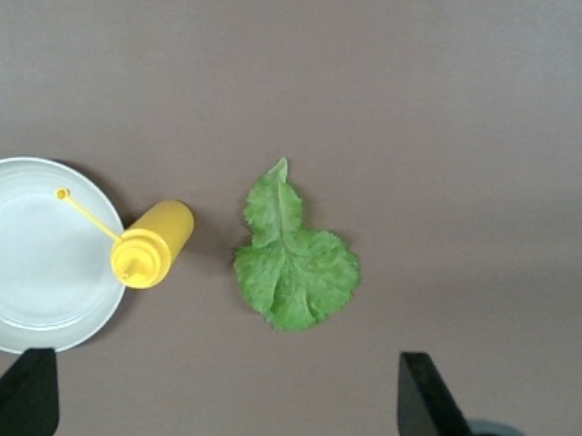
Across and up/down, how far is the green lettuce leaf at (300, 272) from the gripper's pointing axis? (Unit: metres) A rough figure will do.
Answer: right: 0.04 metres; down: 0.11 metres
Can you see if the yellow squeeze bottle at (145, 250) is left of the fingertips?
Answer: yes
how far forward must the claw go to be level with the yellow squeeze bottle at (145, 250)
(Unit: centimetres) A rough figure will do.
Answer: 27 centimetres
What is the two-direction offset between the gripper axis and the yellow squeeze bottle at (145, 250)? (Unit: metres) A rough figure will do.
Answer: left: 0.08 metres; down: 0.04 metres
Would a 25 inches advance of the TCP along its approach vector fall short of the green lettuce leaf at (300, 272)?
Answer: no
